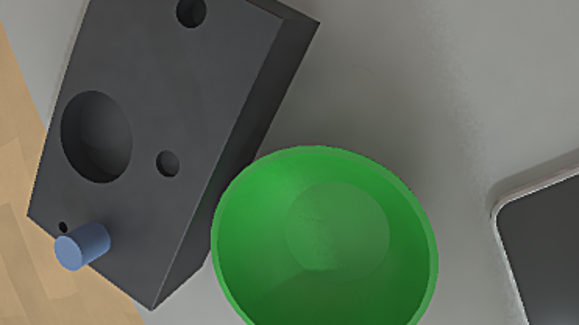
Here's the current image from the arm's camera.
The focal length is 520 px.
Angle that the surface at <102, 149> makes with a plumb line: 90°
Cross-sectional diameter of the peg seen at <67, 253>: 1.5 centimeters
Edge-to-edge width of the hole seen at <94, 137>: 3.8 centimeters
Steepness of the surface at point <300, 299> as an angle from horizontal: 52°
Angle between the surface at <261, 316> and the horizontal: 75°
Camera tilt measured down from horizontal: 68°
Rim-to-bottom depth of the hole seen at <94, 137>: 1.4 centimeters
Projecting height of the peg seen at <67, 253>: 1.9 centimeters
